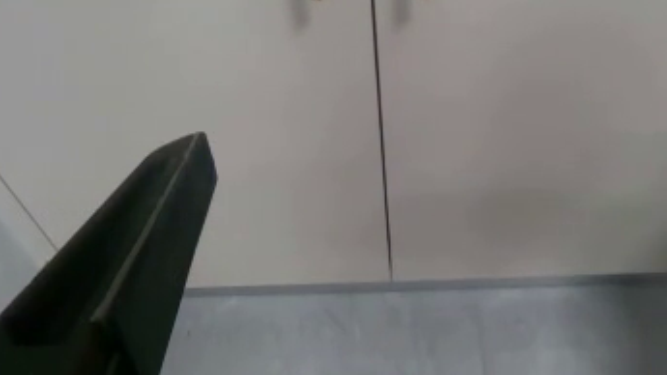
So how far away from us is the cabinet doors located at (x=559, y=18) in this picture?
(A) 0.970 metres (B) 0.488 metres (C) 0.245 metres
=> B
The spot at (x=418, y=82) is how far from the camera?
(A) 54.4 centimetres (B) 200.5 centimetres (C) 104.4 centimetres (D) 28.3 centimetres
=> A
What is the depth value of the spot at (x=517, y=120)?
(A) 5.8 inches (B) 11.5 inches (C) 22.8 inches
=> C
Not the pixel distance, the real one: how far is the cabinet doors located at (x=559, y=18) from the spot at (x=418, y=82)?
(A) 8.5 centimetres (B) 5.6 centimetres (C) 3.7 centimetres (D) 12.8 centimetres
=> D
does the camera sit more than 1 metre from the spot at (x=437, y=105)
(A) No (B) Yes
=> A
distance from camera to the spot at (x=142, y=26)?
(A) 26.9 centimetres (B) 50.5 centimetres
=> B
